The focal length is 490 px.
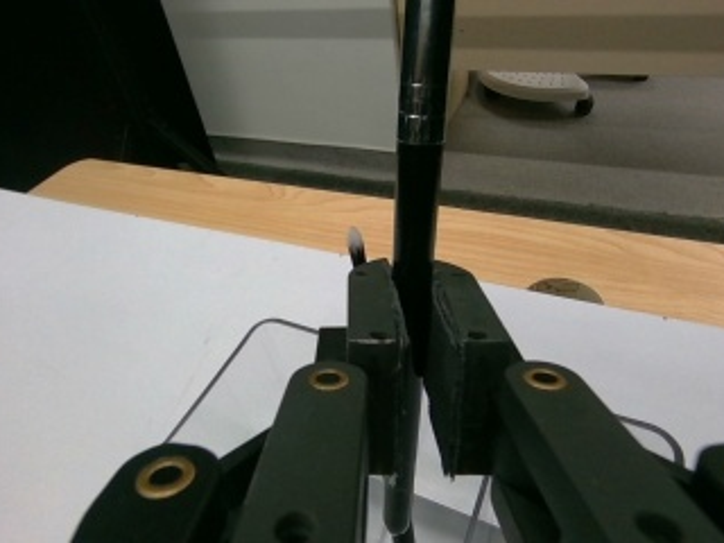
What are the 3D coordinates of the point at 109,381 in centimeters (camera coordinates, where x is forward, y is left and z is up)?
(29.2, 15.0, -6.5)

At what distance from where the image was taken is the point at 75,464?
254 millimetres

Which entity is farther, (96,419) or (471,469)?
(96,419)

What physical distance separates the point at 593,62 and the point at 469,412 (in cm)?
131.8

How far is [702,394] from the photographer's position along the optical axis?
0.232 metres

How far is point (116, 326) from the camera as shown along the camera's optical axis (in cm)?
32.5

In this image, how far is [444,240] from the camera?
1.215 feet

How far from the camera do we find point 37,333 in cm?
33.2

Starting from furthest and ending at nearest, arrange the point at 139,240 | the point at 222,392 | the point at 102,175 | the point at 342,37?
the point at 342,37 → the point at 102,175 → the point at 139,240 → the point at 222,392

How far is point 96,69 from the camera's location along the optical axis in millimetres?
1277

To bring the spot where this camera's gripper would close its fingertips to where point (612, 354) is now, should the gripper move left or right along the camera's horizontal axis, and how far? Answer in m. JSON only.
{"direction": "right", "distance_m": 0.122}

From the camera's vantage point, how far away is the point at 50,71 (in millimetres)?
1166

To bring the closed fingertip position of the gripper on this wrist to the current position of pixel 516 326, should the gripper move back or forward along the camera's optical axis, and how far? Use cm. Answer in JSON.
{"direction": "forward", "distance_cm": 16.5}

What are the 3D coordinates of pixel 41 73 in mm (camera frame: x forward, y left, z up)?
(1145, 751, 465)

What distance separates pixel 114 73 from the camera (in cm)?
130.5

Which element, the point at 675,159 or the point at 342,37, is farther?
the point at 675,159

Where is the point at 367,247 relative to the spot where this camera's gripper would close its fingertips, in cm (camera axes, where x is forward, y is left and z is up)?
(26.4, 0.5, 2.5)

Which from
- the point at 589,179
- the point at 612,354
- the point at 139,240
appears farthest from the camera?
the point at 589,179

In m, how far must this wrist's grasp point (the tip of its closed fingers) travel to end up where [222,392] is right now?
0.075

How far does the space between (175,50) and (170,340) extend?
1272 mm

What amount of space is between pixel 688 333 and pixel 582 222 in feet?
3.647

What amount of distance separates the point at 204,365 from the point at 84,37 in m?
1.300

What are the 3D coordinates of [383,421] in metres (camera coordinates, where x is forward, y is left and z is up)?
(0.079, -0.003, -0.024)

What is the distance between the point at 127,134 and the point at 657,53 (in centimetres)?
137.7

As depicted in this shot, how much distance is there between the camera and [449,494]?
8.30 inches

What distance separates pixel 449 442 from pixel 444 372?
0.038 ft

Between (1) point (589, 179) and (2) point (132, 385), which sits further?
(1) point (589, 179)
